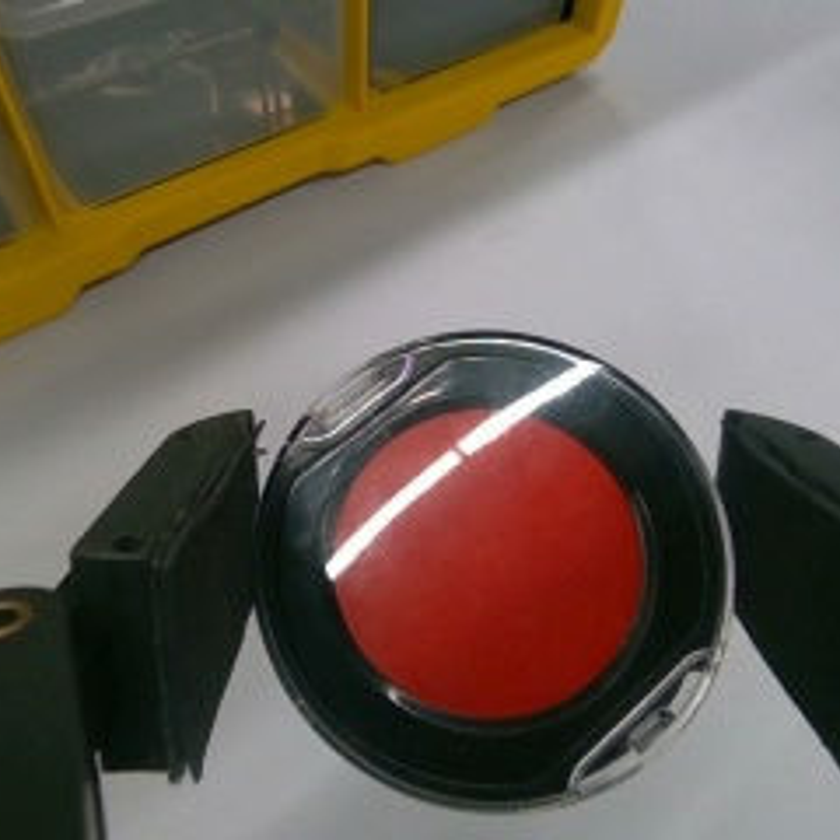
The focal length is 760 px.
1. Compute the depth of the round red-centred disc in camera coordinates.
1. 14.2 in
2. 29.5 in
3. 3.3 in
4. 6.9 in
3
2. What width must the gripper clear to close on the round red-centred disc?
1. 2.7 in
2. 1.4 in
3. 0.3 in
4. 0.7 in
2
